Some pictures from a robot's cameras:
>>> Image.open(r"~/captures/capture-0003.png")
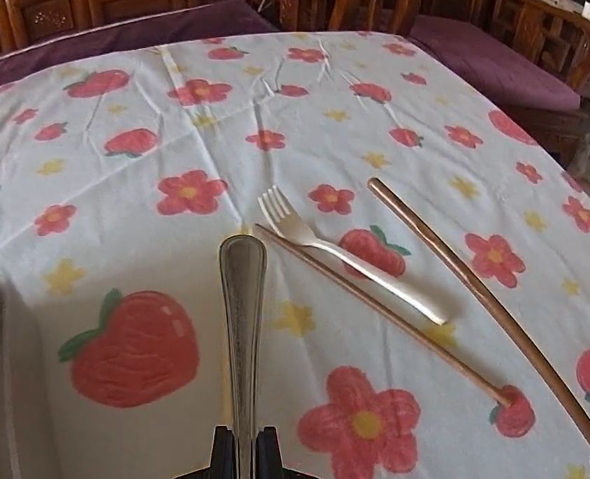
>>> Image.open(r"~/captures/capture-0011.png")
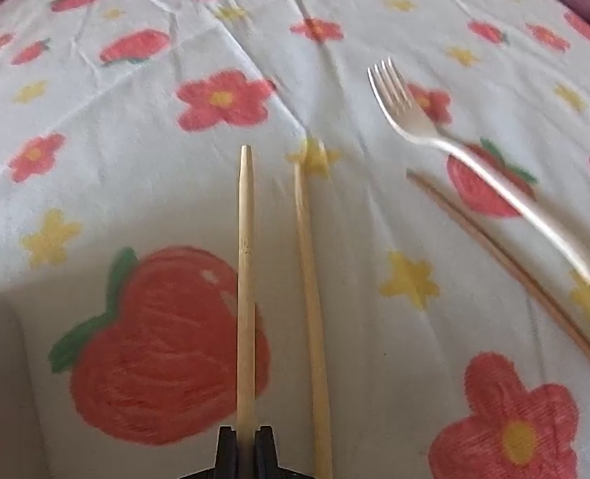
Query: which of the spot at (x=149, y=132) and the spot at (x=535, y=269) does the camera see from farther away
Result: spot at (x=149, y=132)
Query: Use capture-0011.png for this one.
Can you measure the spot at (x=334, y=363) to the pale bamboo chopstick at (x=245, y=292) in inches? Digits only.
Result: 1.6
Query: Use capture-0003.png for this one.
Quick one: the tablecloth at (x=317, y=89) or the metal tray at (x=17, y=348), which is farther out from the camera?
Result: tablecloth
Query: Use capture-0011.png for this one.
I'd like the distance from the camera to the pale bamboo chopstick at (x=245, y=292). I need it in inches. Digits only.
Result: 5.9
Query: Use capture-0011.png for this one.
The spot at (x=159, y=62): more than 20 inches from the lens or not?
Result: no
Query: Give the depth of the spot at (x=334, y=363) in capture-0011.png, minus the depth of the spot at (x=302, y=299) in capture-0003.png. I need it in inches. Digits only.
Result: -4.7
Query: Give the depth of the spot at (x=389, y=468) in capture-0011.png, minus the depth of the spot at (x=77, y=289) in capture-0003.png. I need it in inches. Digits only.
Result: -5.0
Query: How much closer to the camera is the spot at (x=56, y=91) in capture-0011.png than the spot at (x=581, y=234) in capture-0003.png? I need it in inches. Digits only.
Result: 4.7
